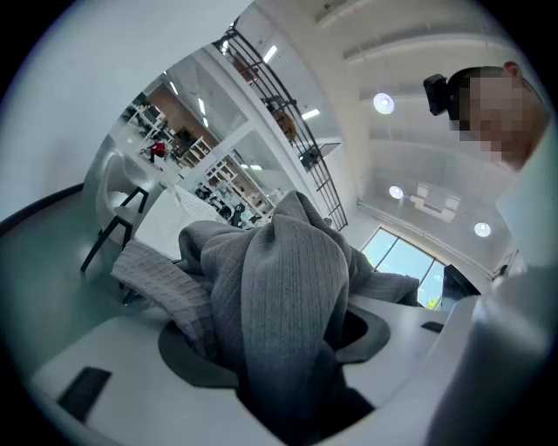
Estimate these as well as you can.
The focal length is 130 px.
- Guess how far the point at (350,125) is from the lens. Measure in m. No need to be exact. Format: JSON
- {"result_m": 3.8}
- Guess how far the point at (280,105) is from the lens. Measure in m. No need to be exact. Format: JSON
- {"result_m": 2.8}
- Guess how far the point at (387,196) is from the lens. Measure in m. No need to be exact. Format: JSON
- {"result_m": 5.2}
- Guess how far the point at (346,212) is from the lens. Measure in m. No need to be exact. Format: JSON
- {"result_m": 5.9}
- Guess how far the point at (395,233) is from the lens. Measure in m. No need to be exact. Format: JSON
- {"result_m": 4.7}
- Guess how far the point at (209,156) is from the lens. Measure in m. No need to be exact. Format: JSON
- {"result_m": 2.6}
